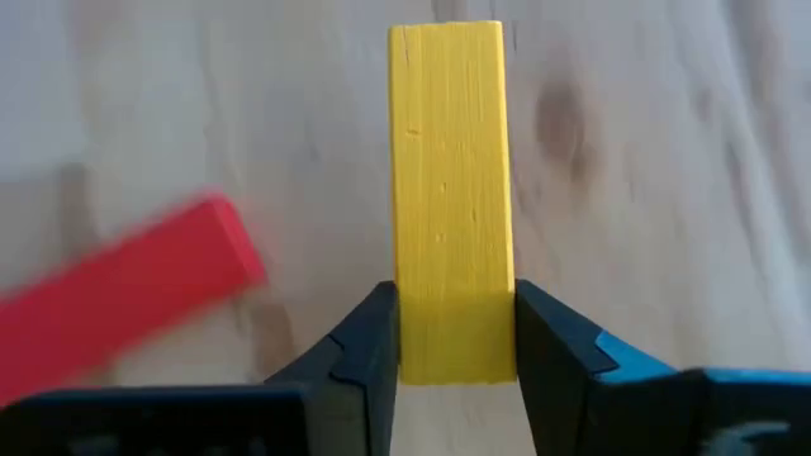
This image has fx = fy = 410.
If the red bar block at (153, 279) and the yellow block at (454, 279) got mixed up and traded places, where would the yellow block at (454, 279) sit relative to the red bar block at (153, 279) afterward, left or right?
left
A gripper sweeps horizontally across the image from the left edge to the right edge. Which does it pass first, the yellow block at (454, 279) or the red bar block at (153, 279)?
the red bar block
